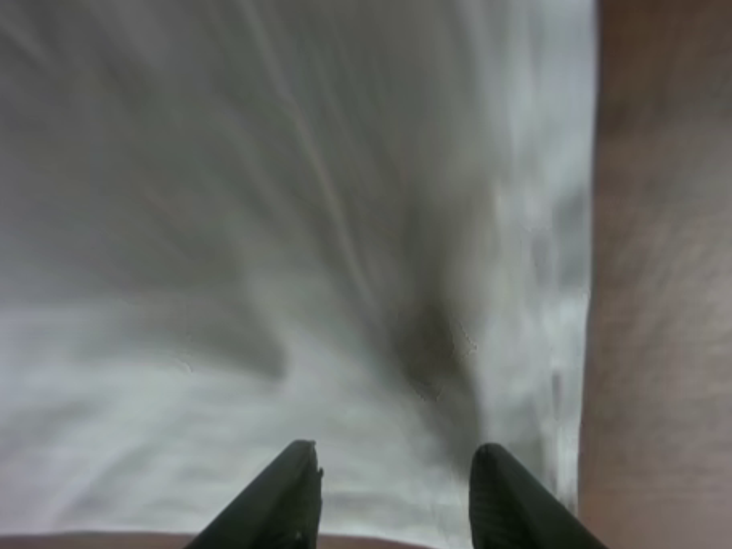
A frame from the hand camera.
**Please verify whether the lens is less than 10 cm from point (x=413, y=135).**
Yes

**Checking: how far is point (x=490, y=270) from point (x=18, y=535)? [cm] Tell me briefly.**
That's roughly 20.4 cm.

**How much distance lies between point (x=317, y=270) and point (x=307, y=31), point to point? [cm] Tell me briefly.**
Somewhere around 4.1 cm.

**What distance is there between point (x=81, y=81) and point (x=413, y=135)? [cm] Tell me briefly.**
Just about 5.4 cm.

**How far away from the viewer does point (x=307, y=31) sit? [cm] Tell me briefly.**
7.3 cm from the camera.

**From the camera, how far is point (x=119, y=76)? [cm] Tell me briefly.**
Depth: 8.3 cm.

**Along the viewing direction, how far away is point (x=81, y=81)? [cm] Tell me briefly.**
Point (x=81, y=81) sits about 8.5 cm away.

